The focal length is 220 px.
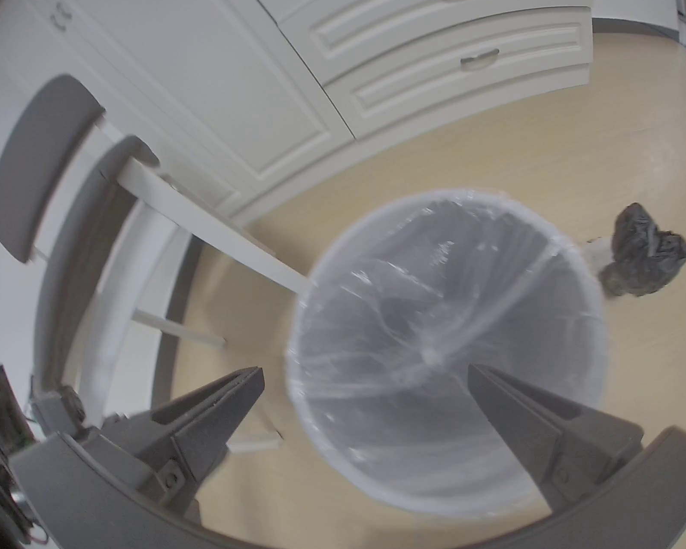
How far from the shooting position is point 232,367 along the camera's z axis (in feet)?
1.998

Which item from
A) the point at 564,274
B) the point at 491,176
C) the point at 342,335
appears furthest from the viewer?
the point at 491,176

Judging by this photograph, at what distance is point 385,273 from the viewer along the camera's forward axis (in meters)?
0.204

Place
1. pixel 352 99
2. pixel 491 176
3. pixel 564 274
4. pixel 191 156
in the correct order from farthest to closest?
pixel 191 156, pixel 352 99, pixel 491 176, pixel 564 274

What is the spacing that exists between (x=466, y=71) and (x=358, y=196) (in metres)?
0.452

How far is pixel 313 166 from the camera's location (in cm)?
67.9

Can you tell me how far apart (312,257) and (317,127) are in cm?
36.8

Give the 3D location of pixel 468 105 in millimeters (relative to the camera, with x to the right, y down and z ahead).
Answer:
(348, -476, 466)

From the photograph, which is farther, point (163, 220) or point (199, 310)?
point (199, 310)

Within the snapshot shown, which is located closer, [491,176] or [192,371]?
[491,176]

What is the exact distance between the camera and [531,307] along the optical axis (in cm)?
12.6

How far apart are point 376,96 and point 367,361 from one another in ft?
1.982

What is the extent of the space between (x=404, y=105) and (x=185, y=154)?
2.281ft

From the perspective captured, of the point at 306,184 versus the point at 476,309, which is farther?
the point at 306,184

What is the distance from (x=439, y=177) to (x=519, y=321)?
0.440 metres

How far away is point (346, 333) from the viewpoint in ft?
0.659

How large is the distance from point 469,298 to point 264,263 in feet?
0.731

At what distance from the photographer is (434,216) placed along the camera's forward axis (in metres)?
0.168

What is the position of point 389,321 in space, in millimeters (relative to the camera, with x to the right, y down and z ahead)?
(44, 45, 204)

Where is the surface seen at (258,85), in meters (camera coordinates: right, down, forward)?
(-0.222, -0.465, 0.429)

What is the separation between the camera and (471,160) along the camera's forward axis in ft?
1.444

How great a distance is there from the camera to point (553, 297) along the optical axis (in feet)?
0.353

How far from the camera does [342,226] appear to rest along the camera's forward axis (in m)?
0.585
